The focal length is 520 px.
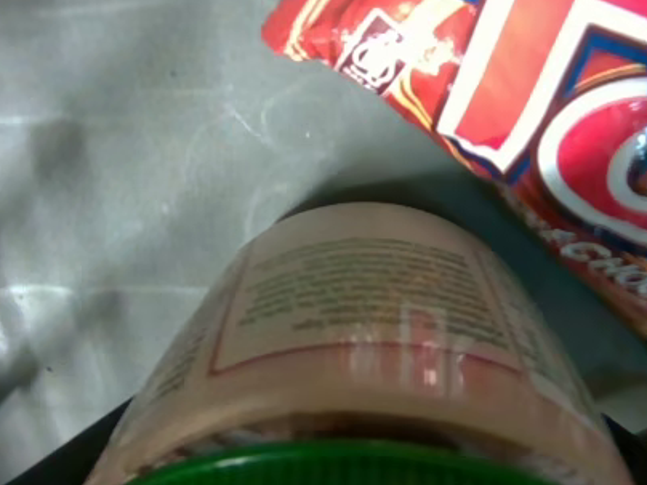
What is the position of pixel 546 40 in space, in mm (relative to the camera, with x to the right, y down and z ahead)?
(28, -26, 64)

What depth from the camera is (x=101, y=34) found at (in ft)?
0.30

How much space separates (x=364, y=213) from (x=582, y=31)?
4.4 cm

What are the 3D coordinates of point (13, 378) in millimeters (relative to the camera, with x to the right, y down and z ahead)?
(-73, 32, 126)

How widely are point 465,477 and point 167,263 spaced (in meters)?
0.08

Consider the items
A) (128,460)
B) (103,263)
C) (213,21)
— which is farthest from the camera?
(103,263)

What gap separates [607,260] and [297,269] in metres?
0.05

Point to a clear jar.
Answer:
[370,328]

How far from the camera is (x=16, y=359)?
0.405 feet

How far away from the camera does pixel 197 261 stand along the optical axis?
10.9cm

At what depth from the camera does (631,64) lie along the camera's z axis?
0.06m

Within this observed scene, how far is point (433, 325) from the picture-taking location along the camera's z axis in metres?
0.07

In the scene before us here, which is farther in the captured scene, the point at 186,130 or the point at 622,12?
the point at 186,130

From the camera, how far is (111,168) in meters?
0.10

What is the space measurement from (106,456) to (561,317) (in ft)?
0.27

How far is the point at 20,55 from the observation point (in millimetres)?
96

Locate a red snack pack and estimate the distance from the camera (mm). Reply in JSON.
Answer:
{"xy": [626, 135], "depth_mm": 66}

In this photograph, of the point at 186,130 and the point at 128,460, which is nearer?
the point at 128,460

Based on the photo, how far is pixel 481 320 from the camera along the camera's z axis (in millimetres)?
71
